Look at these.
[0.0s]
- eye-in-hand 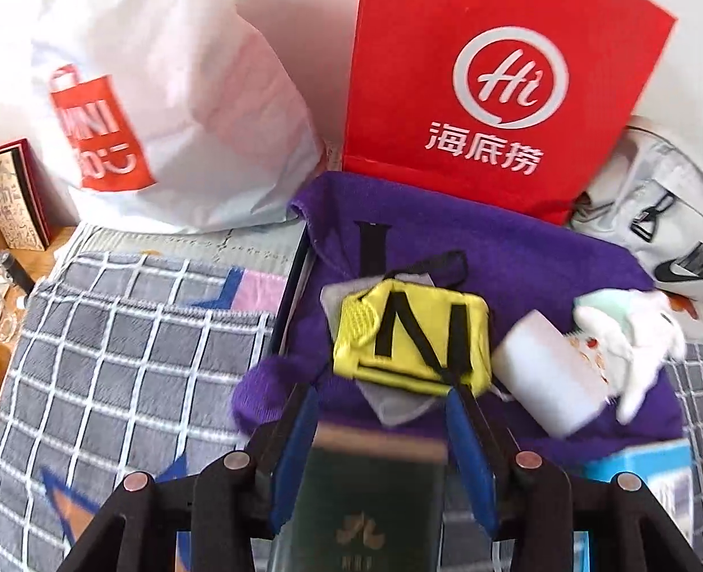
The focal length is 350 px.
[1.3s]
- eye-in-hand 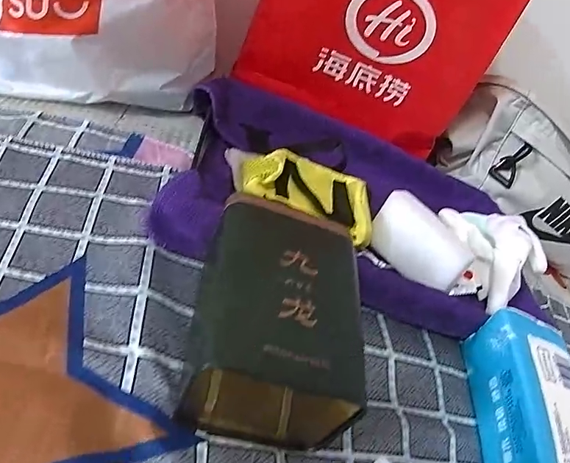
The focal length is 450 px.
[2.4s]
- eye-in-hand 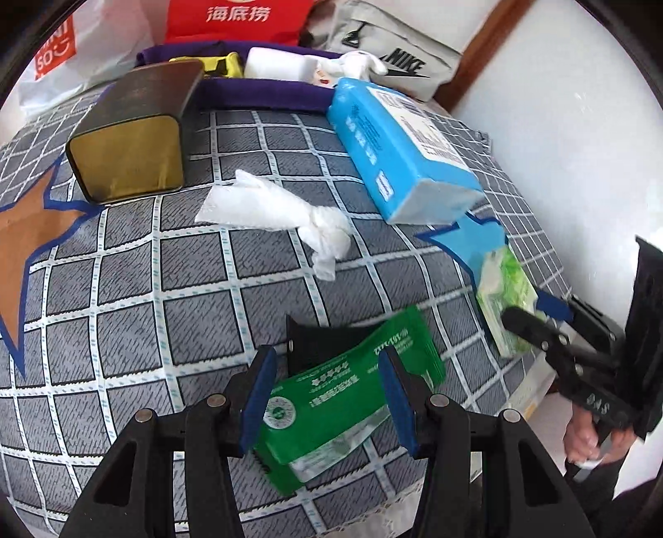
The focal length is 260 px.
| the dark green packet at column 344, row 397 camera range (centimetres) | 12.2 |
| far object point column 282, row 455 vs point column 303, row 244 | point column 303, row 244 |
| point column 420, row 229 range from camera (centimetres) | 20.2 |
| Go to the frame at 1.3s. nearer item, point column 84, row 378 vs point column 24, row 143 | point column 84, row 378 |
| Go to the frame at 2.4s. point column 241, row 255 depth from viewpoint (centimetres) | 13.9 |
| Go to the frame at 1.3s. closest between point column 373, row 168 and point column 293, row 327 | point column 293, row 327 |
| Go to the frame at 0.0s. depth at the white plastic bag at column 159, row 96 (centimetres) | 15.0 |
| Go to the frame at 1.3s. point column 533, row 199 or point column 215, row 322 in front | point column 215, row 322 |
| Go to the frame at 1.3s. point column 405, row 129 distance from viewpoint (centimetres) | 46.8 |
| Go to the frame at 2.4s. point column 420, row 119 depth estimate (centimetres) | 19.1 |
